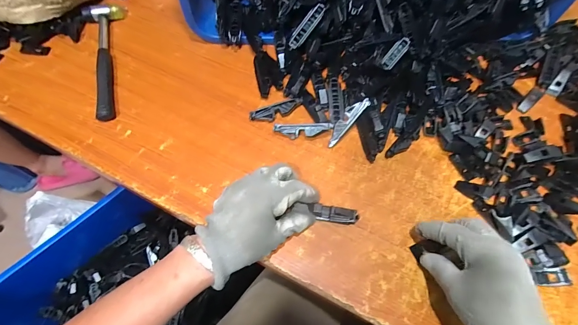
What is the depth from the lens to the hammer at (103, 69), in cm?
45.8
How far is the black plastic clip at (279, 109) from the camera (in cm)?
42.4
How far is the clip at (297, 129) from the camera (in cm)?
40.6
